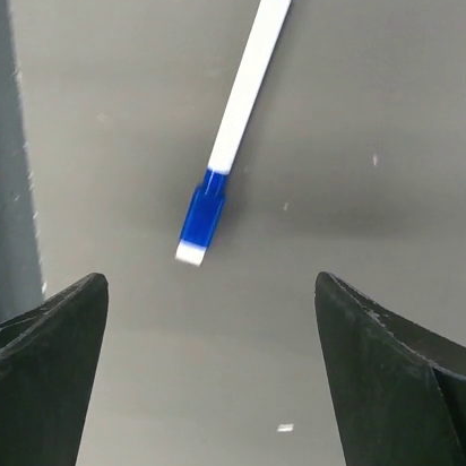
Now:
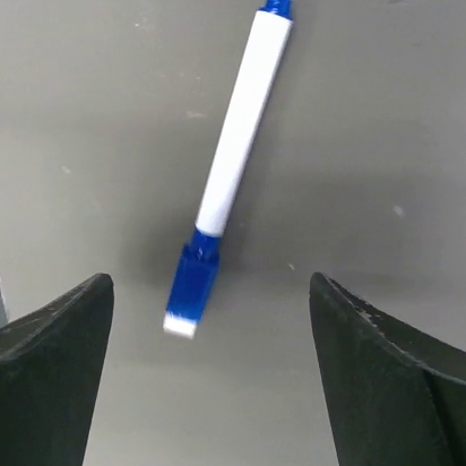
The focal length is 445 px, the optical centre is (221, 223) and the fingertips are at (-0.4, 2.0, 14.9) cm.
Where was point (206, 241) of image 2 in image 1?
[216, 177]
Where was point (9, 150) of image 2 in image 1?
[55, 100]
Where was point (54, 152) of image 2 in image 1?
[94, 101]
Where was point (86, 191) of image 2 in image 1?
[118, 135]
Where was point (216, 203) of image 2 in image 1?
[225, 146]
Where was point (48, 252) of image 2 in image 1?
[80, 190]
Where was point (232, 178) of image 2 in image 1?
[239, 126]
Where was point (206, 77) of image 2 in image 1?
[222, 42]
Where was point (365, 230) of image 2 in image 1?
[347, 175]
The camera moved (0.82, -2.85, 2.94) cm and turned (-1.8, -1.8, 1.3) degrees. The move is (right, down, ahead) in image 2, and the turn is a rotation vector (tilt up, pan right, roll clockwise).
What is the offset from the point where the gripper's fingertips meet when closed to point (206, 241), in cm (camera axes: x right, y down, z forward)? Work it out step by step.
In image 1: (216, 177)
Lens distortion: small
With the camera's turn undone = (216, 177) rotated by (1.8, 1.8, -1.3) degrees = (229, 163)
Shift in y = 163 - 241 = -78 px
Pixels from centre = 163 - 223 = -60 px
Depth = (focal length * move down - pixels from centre * move ahead) / shift = (445 * (-2.85) - (-60) * 2.94) / (-78) = (-1268.25 - (-176.4)) / (-78) = -1091.85 / (-78) = 14.0 cm
Right of the camera = (x - centre x) * depth / focal length = (206 - 221) * 14.0 / 445 = -0.5 cm
Down from the camera = (y - centre y) * depth / focal length = (241 - 223) * 14.0 / 445 = 0.6 cm
Offset = (right, down, depth) - fingertips = (-0.5, 0.6, 14.0) - (-0.4, 2.0, 14.9) = (-0.1, -1.4, -0.9) cm
Between the fingers? maybe
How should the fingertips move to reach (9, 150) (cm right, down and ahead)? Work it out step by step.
In image 1: (55, 100)
Lens distortion: small
With the camera's turn undone = (55, 100) rotated by (1.8, 1.8, -1.3) degrees = (66, 90)
Shift in y = 90 - 150 = -60 px
Pixels from centre = 90 - 223 = -133 px
Depth = (focal length * move down - pixels from centre * move ahead) / shift = (445 * (-2.85) - (-133) * 2.94) / (-60) = (-1268.25 - (-391.02)) / (-60) = -877.23 / (-60) = 14.6 cm
Right of the camera = (x - centre x) * depth / focal length = (9 - 221) * 14.6 / 445 = -7.0 cm
Down from the camera = (y - centre y) * depth / focal length = (150 - 223) * 14.6 / 445 = -2.4 cm
Offset = (right, down, depth) - fingertips = (-7.0, -2.4, 14.6) - (-0.4, 2.0, 14.9) = (-6.6, -4.4, -0.3) cm
Between the fingers? no
